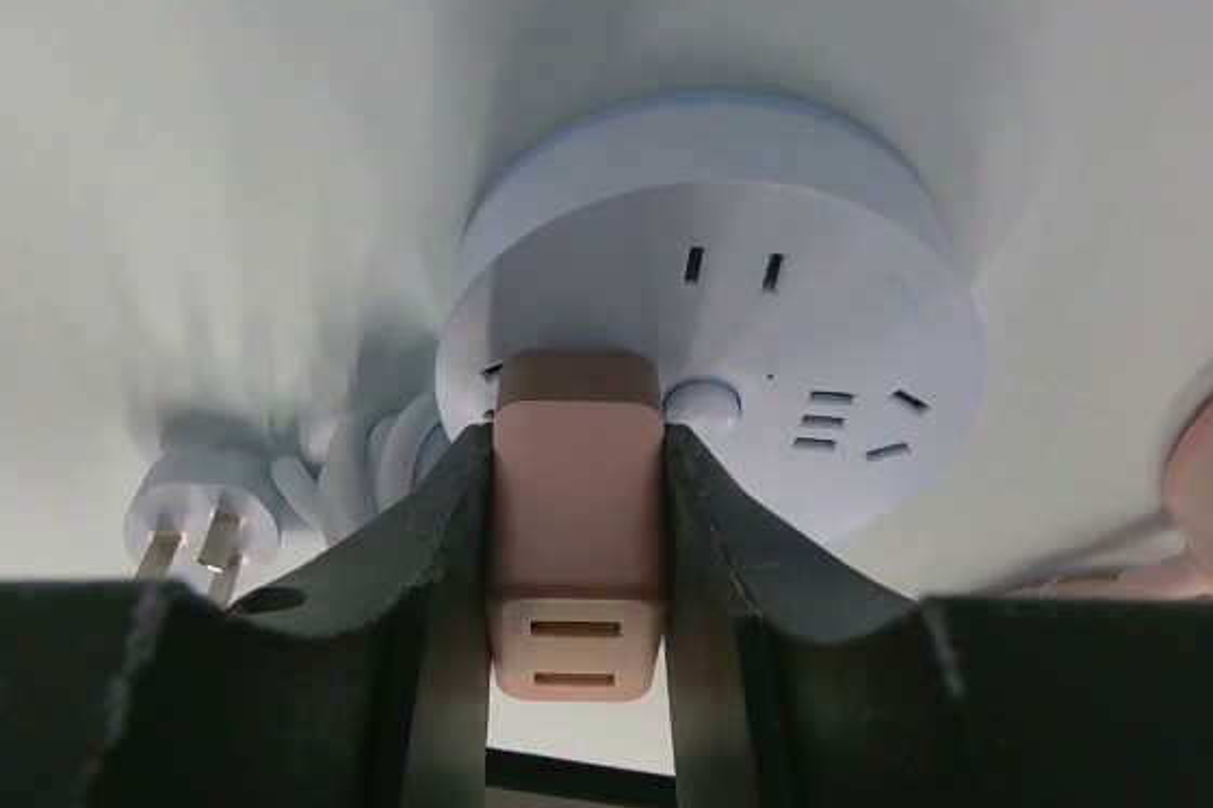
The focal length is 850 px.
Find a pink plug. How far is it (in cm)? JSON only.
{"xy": [577, 542], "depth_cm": 12.2}
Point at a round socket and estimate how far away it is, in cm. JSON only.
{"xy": [789, 304], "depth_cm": 14.5}
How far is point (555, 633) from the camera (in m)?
0.125
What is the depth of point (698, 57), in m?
0.144
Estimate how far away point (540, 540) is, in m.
0.122
